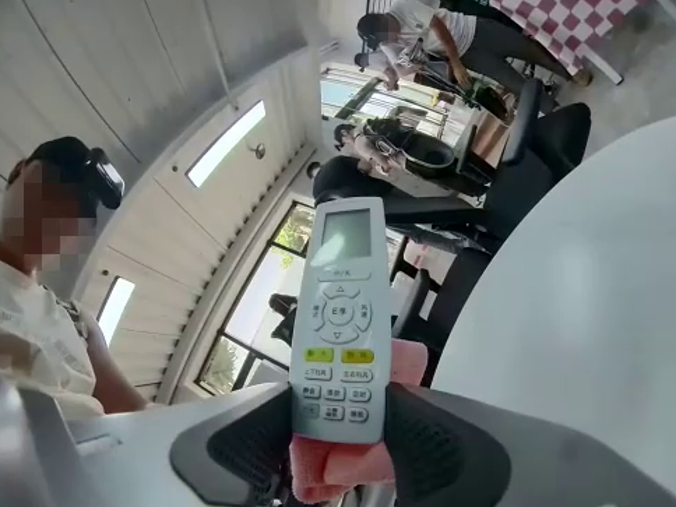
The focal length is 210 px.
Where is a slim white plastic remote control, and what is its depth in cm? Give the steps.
Position in the image: (341, 327)
Opposite edges: (296, 319), (388, 319)
Size in the image = 388 − 296 = 92 px
Actual size ≈ 4.6 cm
Depth = focal length × actual size ÷ size in the image = 210 × 4.6 ÷ 92 = 10.5 cm
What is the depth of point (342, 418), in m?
0.086
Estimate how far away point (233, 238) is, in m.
3.108
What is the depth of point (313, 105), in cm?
307.2
